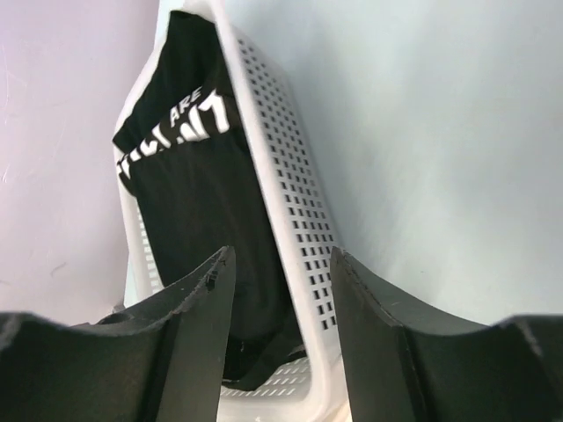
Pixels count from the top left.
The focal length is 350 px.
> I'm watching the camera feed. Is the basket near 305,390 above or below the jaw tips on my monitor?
below
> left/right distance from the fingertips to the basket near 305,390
right: 1.4 centimeters
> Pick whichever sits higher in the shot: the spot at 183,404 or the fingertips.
the fingertips
